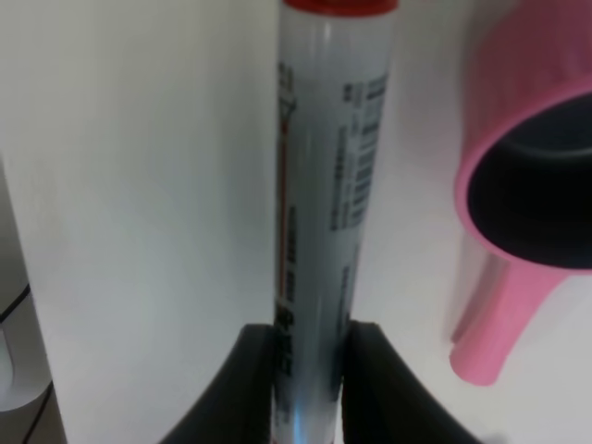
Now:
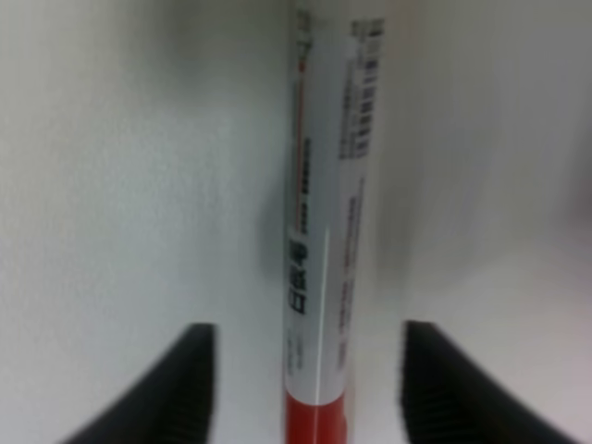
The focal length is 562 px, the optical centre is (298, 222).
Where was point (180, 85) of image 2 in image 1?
[179, 73]
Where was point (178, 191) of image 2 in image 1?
[180, 138]
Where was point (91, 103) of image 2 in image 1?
[129, 88]
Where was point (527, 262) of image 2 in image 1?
[385, 160]
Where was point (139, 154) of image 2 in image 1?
[157, 117]
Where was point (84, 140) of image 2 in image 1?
[125, 111]
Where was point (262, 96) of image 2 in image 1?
[224, 75]
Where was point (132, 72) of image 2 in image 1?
[152, 68]
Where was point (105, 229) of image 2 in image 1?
[138, 168]
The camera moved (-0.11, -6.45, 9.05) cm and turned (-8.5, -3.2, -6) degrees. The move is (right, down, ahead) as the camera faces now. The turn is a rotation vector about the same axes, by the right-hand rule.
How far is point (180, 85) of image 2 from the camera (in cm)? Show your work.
Match in image 1: (179, 73)
Lens distortion: small
With the camera's turn undone = (179, 73) rotated by (8.5, 3.2, 6) degrees = (227, -29)
Disparity in y = -29 - 85 = -114 px
Pixels from centre = -29 - 222 = -251 px
Depth = (focal length * move down - pixels from centre * move ahead) / disparity = (562 * (-6.45) - (-251) * 9.05) / (-114) = (-3624.9 - (-2271.55)) / (-114) = -1353.35 / (-114) = 11.9 cm
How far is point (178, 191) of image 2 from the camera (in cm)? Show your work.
Match in image 1: (180, 138)
Lens distortion: small
With the camera's turn undone = (180, 138) rotated by (8.5, 3.2, 6) degrees = (223, 41)
Disparity in y = 41 - 191 = -150 px
Pixels from centre = 41 - 222 = -181 px
Depth = (focal length * move down - pixels from centre * move ahead) / disparity = (562 * (-6.45) - (-181) * 9.05) / (-150) = (-3624.9 - (-1638.05)) / (-150) = -1986.85 / (-150) = 13.2 cm
